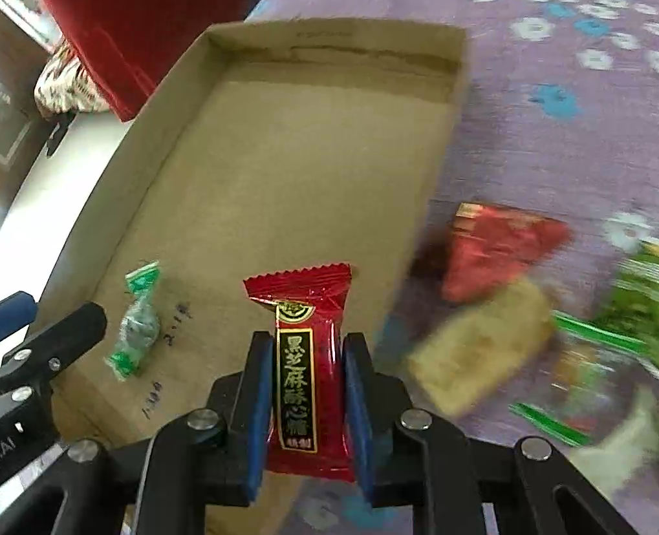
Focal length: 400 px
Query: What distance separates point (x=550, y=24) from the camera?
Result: Around 202 mm.
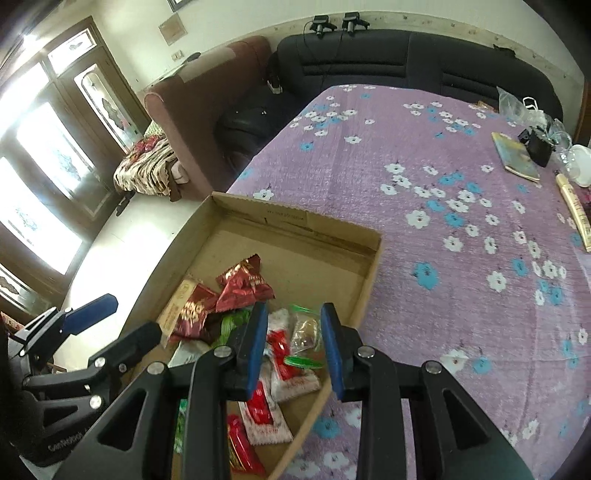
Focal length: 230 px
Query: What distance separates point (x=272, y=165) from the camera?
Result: Around 320 mm.
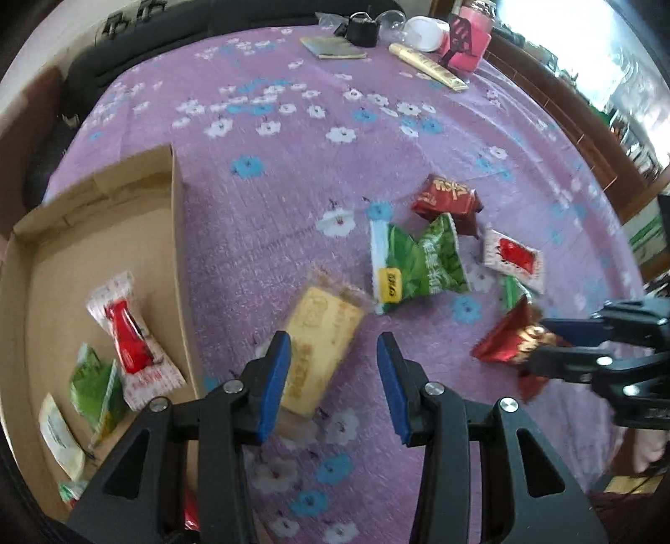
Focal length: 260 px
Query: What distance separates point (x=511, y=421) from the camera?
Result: Around 55 mm.
